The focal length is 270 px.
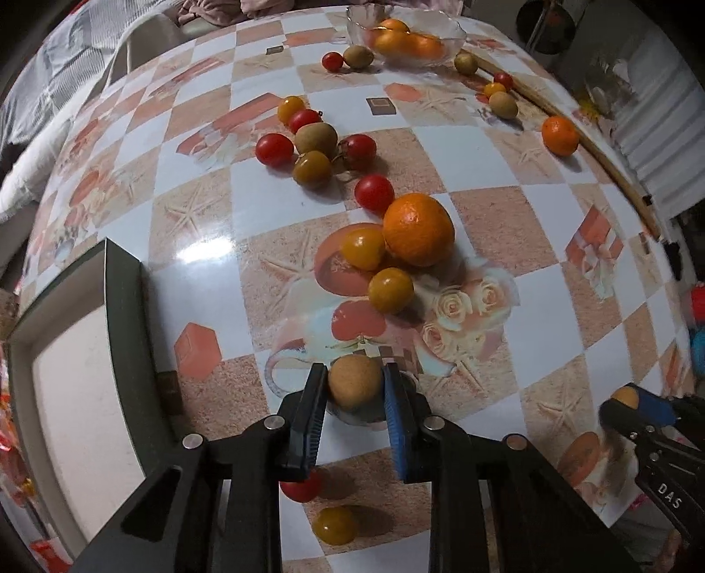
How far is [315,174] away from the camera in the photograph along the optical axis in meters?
0.137

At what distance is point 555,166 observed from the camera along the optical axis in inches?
6.72

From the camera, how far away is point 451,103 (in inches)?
7.07

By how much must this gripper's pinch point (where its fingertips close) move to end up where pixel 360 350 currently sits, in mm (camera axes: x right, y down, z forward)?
(3, -10, 1)

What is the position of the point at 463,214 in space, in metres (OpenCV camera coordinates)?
(0.067, -0.053, 0.152)

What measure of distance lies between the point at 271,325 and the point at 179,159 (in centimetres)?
15.6

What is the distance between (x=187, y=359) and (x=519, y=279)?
0.197 meters

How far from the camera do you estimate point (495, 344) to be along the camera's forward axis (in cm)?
13.4

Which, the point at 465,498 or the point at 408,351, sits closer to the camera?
the point at 465,498

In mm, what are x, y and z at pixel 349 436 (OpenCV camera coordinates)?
(-3, 66, 121)

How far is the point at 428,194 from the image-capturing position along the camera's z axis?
15.4 cm

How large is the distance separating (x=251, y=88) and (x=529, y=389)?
318 millimetres

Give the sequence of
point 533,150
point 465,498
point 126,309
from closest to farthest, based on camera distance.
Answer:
point 465,498, point 126,309, point 533,150

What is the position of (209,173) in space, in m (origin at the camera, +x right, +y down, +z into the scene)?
(-0.100, -0.088, 0.154)

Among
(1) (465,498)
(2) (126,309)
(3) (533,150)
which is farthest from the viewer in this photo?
(3) (533,150)

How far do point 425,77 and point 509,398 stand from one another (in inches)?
10.84

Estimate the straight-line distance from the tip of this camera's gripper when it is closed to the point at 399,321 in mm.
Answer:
33

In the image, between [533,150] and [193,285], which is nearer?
[193,285]

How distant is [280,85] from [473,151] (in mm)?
175

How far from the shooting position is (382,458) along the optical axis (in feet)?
0.390

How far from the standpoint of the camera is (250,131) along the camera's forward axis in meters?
0.163

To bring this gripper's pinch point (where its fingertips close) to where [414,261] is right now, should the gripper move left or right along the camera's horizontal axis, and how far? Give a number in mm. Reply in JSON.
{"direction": "right", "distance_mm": 28}

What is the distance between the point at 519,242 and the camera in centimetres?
14.9

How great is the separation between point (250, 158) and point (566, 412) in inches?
10.57

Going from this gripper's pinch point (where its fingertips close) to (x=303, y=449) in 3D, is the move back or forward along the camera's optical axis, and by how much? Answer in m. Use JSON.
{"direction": "back", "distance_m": 0.064}

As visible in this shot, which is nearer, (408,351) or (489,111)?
(408,351)

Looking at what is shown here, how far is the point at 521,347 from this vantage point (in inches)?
5.26
